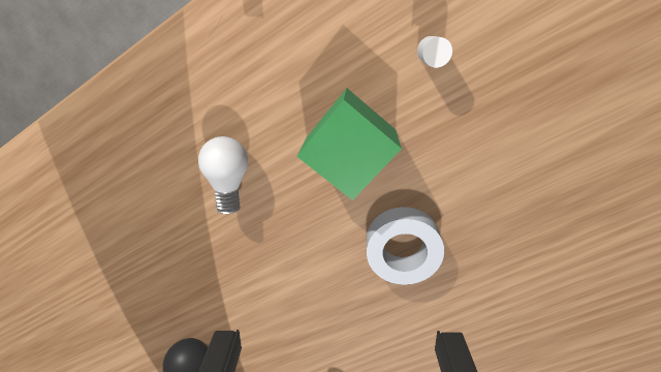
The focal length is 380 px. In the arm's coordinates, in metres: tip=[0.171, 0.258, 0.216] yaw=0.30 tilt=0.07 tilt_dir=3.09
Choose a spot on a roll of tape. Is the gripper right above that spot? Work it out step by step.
Roll of tape: pixel (410, 264)
Going straight down, the gripper lands at: (349, 196)
Gap right in the picture ~ 0.046 m
Gap up in the picture ~ -0.050 m
Picture right, in the arm's axes = (cos(yaw), sin(yaw)) = (cos(0.30), sin(0.30)) = (0.955, 0.296)
Picture up, in the arm's axes = (-sin(yaw), cos(yaw)) = (-0.296, 0.955)
Move = gap right * picture right + gap up * picture up = 0.046 * (0.955, 0.296) + (-0.050) * (-0.296, 0.955) = (0.059, -0.034) m
Target = tip + move = (0.171, 0.258) + (0.059, -0.034) = (0.230, 0.224) m
Distance to move = sqrt(0.059**2 + (-0.034)**2) = 0.068 m
Lined up (within 0.02 m)? 0.068 >= 0.02, so no
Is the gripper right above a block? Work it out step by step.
Block: pixel (350, 145)
Going straight down, the gripper lands at: (349, 196)
Gap right in the picture ~ 0.001 m
Gap up in the picture ~ 0.052 m
Picture right, in the arm's axes = (cos(yaw), sin(yaw)) = (cos(0.30), sin(0.30)) = (0.955, 0.296)
Picture up, in the arm's axes = (-sin(yaw), cos(yaw)) = (-0.296, 0.955)
Move = gap right * picture right + gap up * picture up = 0.001 * (0.955, 0.296) + 0.052 * (-0.296, 0.955) = (-0.014, 0.050) m
Target = tip + move = (0.171, 0.258) + (-0.014, 0.050) = (0.157, 0.308) m
Distance to move = sqrt((-0.014)**2 + 0.050**2) = 0.052 m
Lined up (within 0.02 m)? 0.052 >= 0.02, so no
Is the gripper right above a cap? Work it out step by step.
Cap: pixel (435, 51)
Going straight down, the gripper lands at: (349, 196)
Gap right in the picture ~ 0.047 m
Gap up in the picture ~ 0.103 m
Picture right, in the arm's axes = (cos(yaw), sin(yaw)) = (cos(0.30), sin(0.30)) = (0.955, 0.296)
Picture up, in the arm's axes = (-sin(yaw), cos(yaw)) = (-0.296, 0.955)
Move = gap right * picture right + gap up * picture up = 0.047 * (0.955, 0.296) + 0.103 * (-0.296, 0.955) = (0.014, 0.112) m
Target = tip + move = (0.171, 0.258) + (0.014, 0.112) = (0.185, 0.370) m
Distance to move = sqrt(0.014**2 + 0.112**2) = 0.113 m
Lined up (within 0.02 m)? 0.113 >= 0.02, so no
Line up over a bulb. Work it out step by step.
Bulb: pixel (224, 171)
Going straight down, the gripper lands at: (349, 196)
Gap right in the picture ~ -0.081 m
Gap up in the picture ~ 0.030 m
Picture right, in the arm's axes = (cos(yaw), sin(yaw)) = (cos(0.30), sin(0.30)) = (0.955, 0.296)
Picture up, in the arm's axes = (-sin(yaw), cos(yaw)) = (-0.296, 0.955)
Move = gap right * picture right + gap up * picture up = -0.081 * (0.955, 0.296) + 0.030 * (-0.296, 0.955) = (-0.086, 0.005) m
Target = tip + move = (0.171, 0.258) + (-0.086, 0.005) = (0.085, 0.263) m
Distance to move = sqrt((-0.086)**2 + 0.005**2) = 0.086 m
Lined up to begin with (within 0.02 m)? 0.086 >= 0.02, so no
